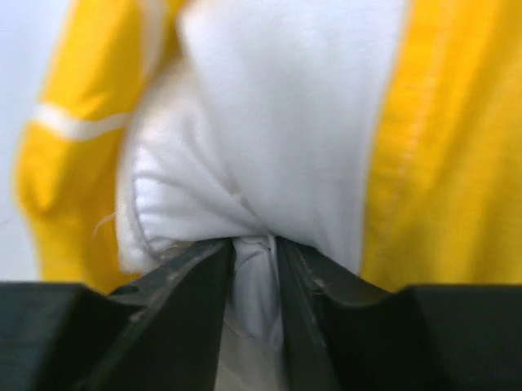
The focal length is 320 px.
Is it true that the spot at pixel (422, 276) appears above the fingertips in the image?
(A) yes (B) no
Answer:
(B) no
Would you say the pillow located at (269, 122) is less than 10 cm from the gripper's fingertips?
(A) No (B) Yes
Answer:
(B) Yes
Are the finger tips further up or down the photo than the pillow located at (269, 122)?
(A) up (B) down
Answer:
(B) down
